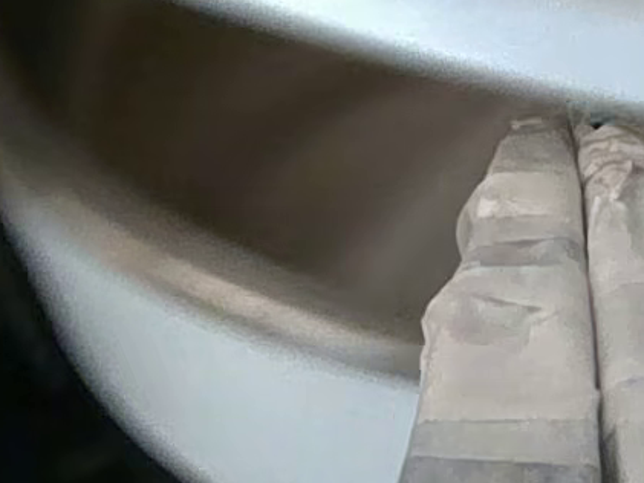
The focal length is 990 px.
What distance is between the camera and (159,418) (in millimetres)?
226

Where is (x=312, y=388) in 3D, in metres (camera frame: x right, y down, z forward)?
(-0.001, 0.024, 0.167)

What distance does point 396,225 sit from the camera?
1.000 ft

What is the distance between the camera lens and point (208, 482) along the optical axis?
241 mm

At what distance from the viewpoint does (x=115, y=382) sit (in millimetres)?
239

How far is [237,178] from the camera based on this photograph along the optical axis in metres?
0.316

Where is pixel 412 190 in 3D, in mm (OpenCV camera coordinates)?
(29, -16, 313)

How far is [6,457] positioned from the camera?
275mm

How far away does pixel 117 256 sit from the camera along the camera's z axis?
0.171 meters

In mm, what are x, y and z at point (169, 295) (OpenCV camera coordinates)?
(-24, 9, 168)

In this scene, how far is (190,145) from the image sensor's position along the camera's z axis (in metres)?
0.317

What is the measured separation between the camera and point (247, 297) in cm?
16.0
